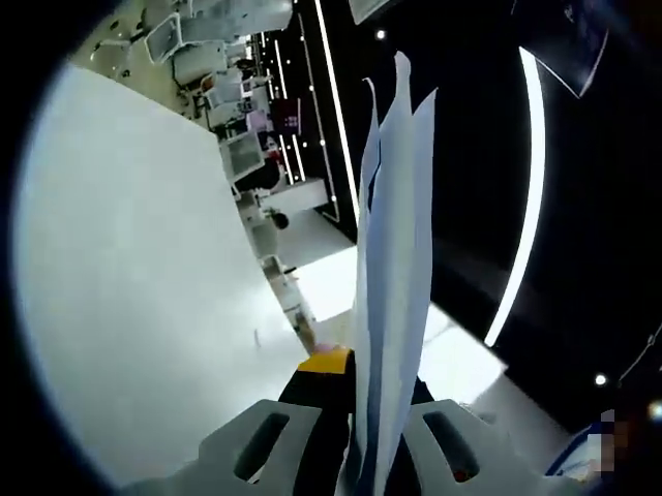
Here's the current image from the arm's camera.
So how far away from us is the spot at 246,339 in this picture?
about 0.324 m
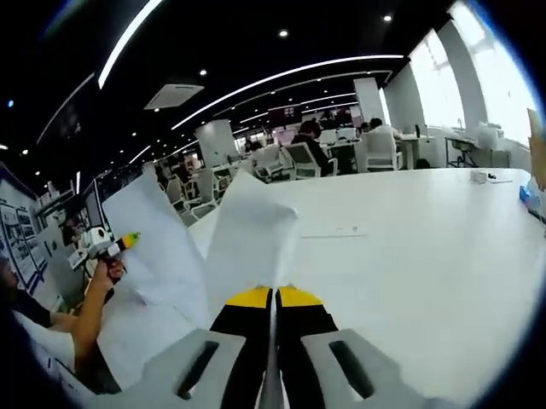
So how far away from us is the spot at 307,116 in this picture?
about 5.572 m
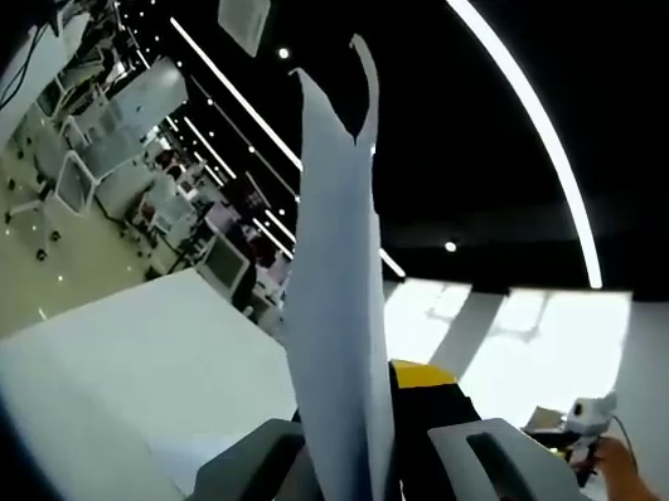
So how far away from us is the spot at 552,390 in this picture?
about 1.630 m
